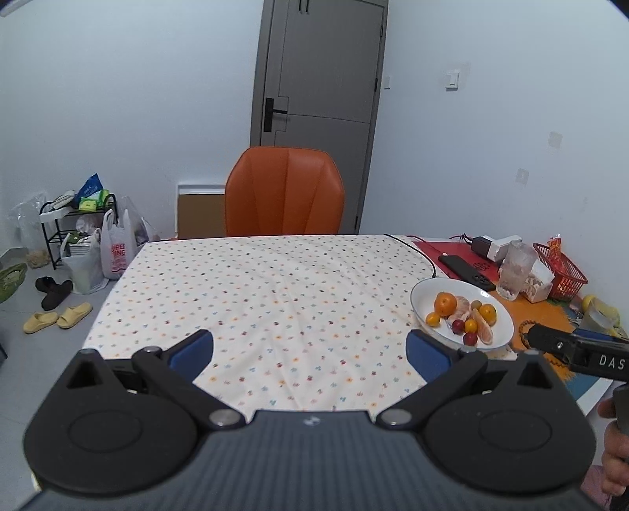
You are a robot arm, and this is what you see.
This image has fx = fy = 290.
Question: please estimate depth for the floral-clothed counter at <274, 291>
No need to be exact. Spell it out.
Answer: fifty-three centimetres

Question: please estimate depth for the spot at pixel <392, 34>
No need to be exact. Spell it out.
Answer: one hundred fifty-two centimetres

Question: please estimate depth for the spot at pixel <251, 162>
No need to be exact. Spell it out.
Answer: one hundred thirteen centimetres

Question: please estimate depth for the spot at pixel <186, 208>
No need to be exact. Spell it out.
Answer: one hundred eighty-five centimetres

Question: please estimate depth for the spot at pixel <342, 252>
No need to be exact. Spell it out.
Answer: seventy centimetres

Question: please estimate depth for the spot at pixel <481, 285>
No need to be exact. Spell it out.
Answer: sixty centimetres

